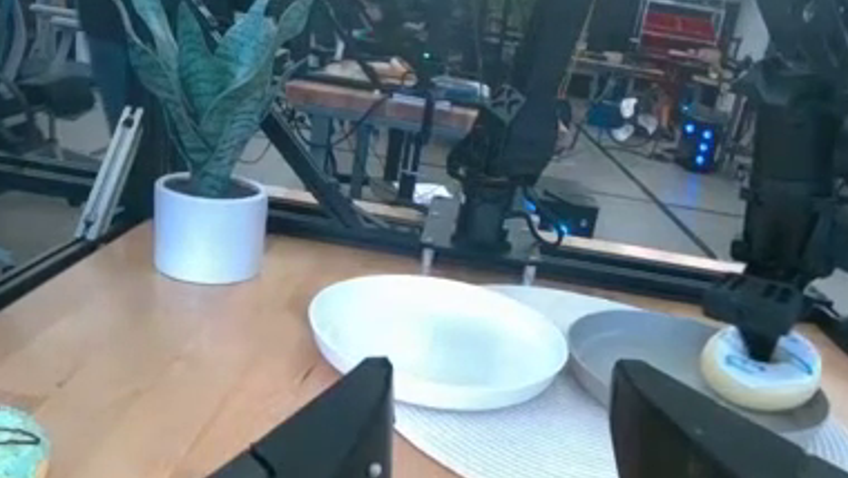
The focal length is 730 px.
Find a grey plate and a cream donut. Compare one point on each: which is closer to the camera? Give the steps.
Grey plate: at (614, 336), depth ≈ 60.8 cm
Cream donut: at (773, 387), depth ≈ 52.6 cm
Compare the depths: 52.6 < 60.8
Closer: cream donut
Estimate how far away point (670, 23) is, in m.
4.100
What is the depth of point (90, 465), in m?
0.373
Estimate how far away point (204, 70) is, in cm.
60.1
